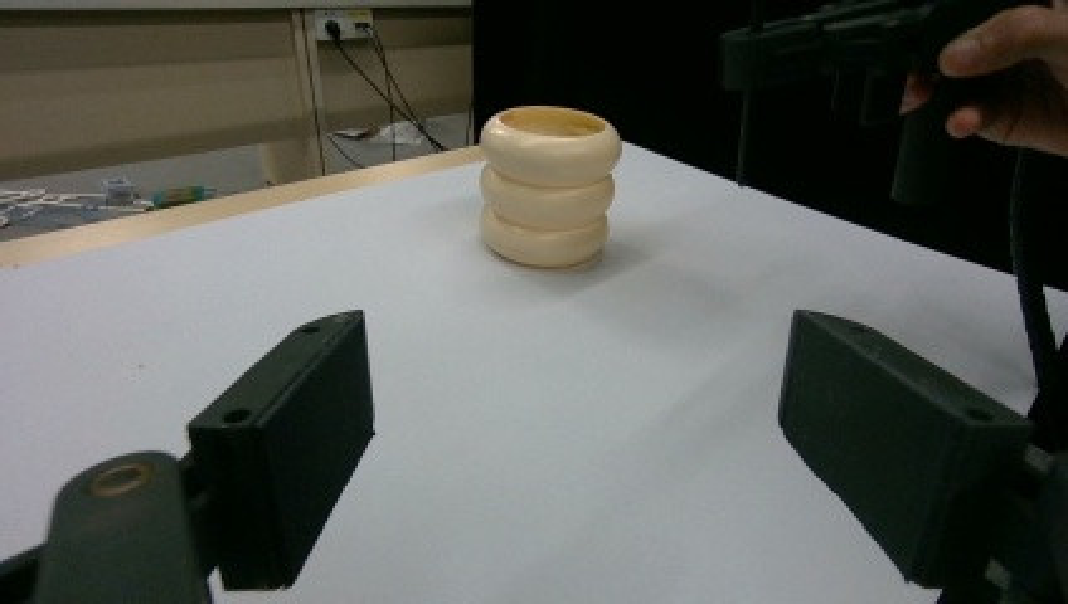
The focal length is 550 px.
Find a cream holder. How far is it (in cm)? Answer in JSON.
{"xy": [550, 144], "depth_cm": 36.2}
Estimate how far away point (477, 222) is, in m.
0.47
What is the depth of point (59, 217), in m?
1.73
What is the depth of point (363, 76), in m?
1.64
